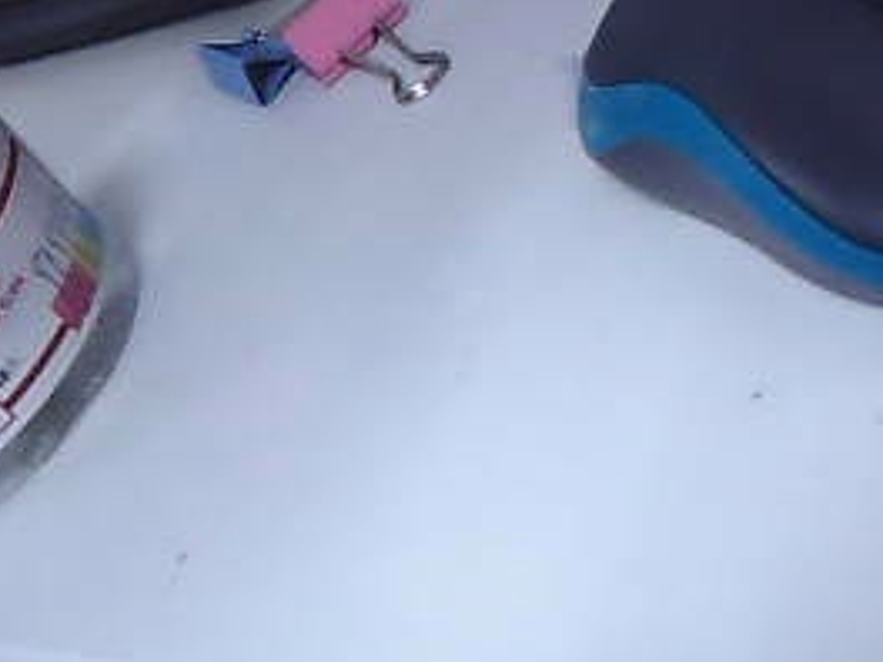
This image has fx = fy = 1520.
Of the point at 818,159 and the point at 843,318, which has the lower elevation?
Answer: It's the point at 843,318.
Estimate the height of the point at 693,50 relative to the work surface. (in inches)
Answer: It's 1.3 inches up.
